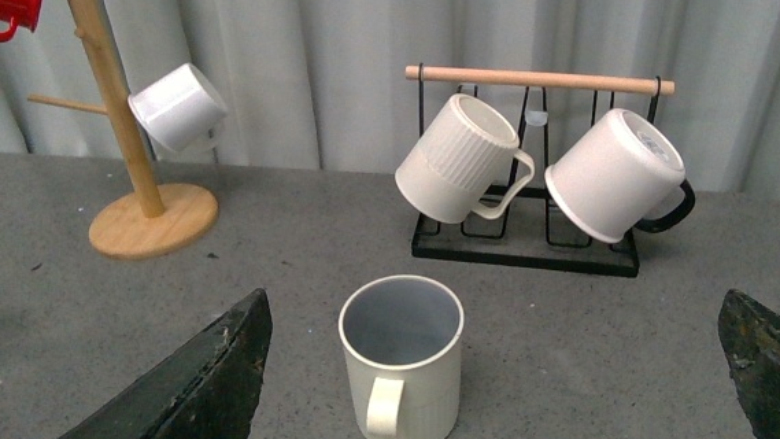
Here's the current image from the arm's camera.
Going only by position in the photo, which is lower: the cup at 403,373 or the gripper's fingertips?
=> In the photo, the cup at 403,373 appears lower than the gripper's fingertips.
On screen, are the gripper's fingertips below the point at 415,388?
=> No.
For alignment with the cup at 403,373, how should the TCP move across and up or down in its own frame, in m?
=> It's 0.030 meters left and 0.190 meters down in the gripper's frame.
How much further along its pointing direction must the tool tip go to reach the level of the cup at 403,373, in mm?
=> Roughly 146 millimeters.
